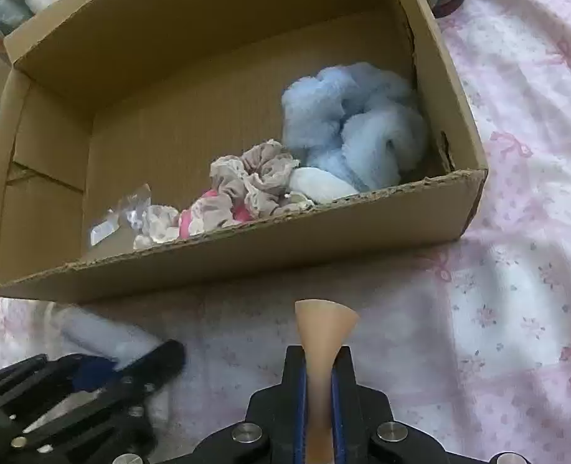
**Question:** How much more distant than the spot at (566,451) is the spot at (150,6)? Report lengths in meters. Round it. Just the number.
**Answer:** 0.11

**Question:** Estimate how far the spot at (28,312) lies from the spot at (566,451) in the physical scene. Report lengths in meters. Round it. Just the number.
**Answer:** 0.39

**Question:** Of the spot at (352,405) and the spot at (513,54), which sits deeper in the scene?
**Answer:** spot at (513,54)

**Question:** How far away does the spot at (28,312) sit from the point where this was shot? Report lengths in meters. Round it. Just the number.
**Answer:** 0.28

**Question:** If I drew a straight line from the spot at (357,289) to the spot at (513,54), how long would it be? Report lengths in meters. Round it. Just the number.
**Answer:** 0.19

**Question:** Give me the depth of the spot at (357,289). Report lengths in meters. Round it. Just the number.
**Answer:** 0.18

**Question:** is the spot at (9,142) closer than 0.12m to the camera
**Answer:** no

